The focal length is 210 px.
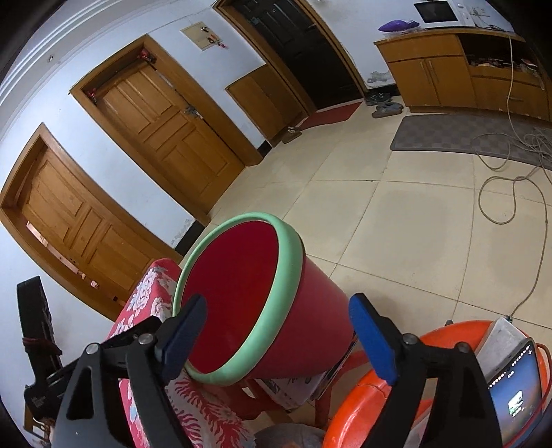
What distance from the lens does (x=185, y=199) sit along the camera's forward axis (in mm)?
1812

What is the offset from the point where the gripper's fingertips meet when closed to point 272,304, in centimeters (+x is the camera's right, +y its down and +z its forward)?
(-0.5, 1.8, 4.5)

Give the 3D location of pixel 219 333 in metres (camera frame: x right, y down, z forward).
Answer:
(-0.106, 0.175, 0.358)

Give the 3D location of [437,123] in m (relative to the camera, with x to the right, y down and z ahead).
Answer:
(1.003, -0.725, 0.886)

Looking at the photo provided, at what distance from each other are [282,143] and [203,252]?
2140 mm

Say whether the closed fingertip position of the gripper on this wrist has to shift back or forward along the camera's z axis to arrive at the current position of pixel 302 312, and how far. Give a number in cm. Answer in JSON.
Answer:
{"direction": "forward", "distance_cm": 8.1}

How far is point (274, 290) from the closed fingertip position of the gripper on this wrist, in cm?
5.2

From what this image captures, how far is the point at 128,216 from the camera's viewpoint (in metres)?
1.505

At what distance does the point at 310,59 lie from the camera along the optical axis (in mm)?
1705

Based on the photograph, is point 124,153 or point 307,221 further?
point 124,153

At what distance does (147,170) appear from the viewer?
1.532m

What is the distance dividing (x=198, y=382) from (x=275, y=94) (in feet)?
8.720

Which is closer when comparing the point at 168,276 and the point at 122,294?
the point at 168,276

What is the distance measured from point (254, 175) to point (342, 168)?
1053mm

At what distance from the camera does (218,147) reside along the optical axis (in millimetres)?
2159

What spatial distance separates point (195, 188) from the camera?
2.064 meters

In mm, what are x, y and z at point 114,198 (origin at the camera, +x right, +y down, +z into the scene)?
(-1376, -348, 1393)

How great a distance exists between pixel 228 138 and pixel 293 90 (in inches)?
40.27

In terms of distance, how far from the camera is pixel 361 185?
1.017 meters

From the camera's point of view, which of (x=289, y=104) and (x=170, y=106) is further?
(x=289, y=104)

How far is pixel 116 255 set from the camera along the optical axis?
167.5 centimetres

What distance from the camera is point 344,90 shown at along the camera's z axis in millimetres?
1864

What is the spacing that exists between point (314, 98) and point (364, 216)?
7.035ft

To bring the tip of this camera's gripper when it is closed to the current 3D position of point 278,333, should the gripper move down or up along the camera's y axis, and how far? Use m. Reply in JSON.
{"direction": "down", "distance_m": 0.043}

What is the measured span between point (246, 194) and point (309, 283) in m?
1.706

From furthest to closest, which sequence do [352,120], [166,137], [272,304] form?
[166,137] → [352,120] → [272,304]

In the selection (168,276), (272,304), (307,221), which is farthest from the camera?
(307,221)
